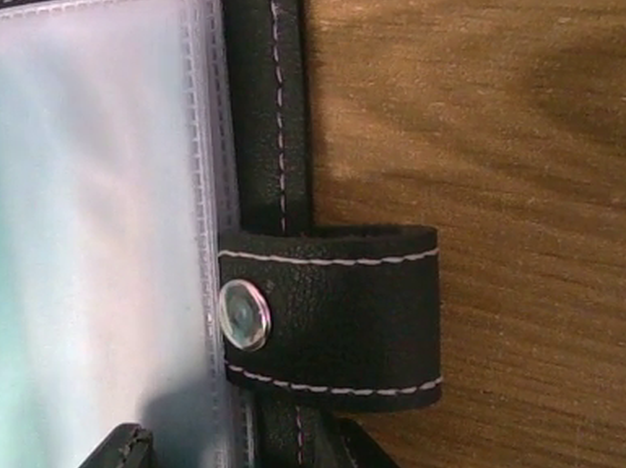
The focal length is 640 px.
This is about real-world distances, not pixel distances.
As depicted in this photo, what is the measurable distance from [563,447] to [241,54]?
6.9 cm

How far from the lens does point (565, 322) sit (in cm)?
8.7

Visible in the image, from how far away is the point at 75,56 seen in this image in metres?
0.08

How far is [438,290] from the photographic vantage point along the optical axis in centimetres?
8.2

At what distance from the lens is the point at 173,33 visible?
81 millimetres

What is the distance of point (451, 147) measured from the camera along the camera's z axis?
0.287 feet

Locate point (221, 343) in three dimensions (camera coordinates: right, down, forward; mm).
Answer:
(-12, 15, 86)

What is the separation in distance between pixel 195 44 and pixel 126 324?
0.130 ft

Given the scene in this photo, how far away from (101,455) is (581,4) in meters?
0.08

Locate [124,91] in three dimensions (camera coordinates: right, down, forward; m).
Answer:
(-0.025, -0.019, 0.083)

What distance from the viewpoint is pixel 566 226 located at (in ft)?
0.28

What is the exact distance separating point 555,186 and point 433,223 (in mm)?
16

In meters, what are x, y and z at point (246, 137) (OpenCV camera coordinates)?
(-0.009, -0.013, 0.088)

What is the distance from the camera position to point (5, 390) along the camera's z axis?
9.6cm

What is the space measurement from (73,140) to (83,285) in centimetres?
2.1

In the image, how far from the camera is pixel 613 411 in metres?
0.09

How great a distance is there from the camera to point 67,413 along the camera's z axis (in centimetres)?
9.3

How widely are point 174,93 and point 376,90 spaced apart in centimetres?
2.7
